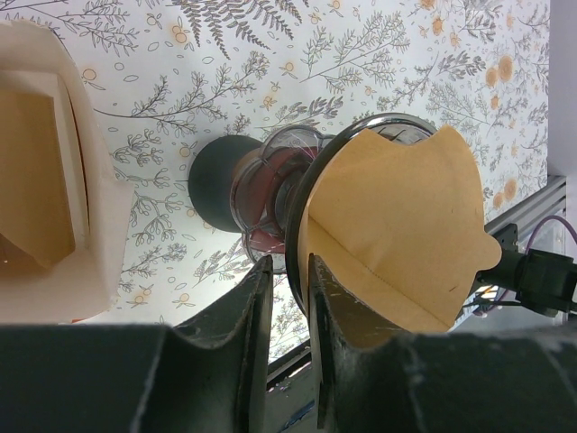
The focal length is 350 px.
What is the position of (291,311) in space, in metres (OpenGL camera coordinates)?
(-0.003, -0.107, -0.403)

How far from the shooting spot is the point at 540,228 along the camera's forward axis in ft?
2.308

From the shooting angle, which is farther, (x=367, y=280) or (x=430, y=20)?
(x=430, y=20)

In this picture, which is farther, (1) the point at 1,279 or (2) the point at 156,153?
(2) the point at 156,153

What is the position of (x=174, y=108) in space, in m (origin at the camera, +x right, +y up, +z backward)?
(-0.101, 0.092, -0.299)

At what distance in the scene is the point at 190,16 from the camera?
11.50 inches

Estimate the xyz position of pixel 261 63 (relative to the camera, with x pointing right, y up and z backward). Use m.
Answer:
(-0.030, 0.145, -0.333)

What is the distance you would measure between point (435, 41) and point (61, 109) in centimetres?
42.9

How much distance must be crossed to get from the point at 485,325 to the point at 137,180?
638mm

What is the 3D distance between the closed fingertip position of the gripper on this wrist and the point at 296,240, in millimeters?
12

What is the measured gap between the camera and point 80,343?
33mm

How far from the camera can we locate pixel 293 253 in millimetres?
158

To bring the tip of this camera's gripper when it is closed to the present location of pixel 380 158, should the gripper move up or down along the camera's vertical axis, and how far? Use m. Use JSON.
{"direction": "up", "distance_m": 0.047}

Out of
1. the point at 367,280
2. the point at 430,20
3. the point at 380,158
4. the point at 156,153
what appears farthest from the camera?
the point at 430,20

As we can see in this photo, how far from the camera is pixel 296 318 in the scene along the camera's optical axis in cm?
41.0

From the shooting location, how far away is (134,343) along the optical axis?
0.107 feet

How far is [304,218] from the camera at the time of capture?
0.508 ft

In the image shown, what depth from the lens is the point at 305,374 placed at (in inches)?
16.90

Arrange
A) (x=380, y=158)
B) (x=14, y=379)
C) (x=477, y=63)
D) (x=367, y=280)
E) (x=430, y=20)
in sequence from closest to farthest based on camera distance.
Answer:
(x=14, y=379), (x=380, y=158), (x=367, y=280), (x=430, y=20), (x=477, y=63)

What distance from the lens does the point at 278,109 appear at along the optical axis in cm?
35.1

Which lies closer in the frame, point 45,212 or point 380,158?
point 380,158

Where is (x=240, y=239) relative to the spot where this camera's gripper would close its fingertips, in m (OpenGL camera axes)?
(-0.051, -0.002, -0.204)

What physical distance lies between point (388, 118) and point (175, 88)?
0.678 ft

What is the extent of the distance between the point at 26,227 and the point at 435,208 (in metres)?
0.230

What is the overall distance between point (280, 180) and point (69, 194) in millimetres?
172

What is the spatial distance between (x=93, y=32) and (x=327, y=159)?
225 mm

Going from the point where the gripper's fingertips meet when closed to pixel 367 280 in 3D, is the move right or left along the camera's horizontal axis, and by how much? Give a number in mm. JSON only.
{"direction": "right", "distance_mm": 40}
